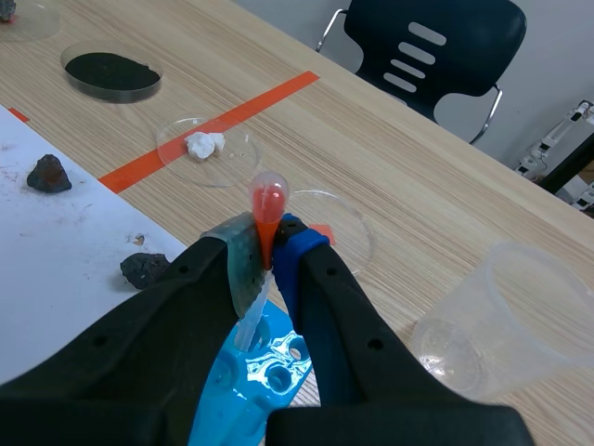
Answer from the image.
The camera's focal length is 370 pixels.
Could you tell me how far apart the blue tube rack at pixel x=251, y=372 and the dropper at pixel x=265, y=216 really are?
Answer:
approx. 75 millimetres
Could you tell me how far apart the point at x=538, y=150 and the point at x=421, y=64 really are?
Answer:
approx. 823 millimetres
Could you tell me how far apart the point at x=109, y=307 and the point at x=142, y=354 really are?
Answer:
approx. 176 millimetres
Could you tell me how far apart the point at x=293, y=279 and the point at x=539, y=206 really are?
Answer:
approx. 457 millimetres
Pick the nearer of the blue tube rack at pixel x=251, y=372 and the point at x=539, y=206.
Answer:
the blue tube rack at pixel x=251, y=372
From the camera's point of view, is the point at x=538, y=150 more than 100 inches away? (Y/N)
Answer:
N
